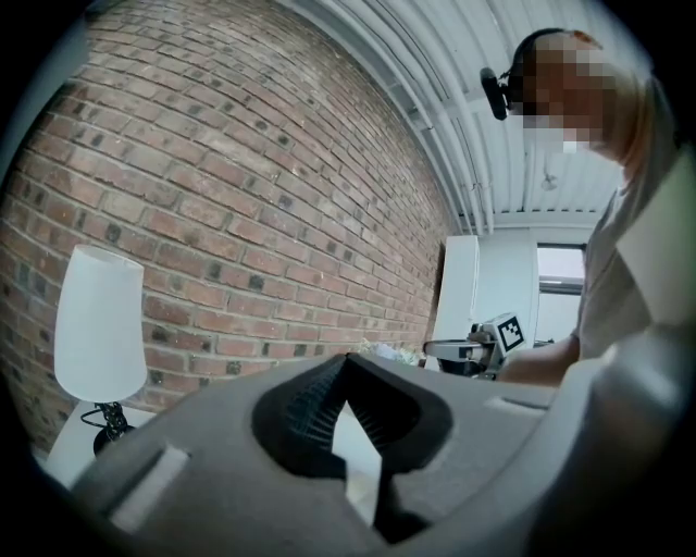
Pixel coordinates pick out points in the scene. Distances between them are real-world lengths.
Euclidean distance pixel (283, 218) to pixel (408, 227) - 75 cm
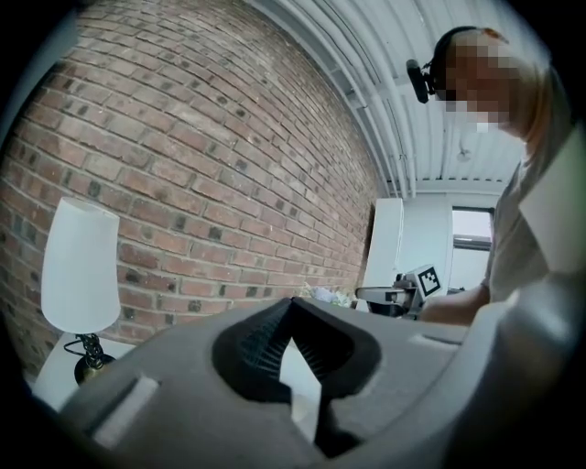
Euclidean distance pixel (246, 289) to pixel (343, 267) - 79 cm
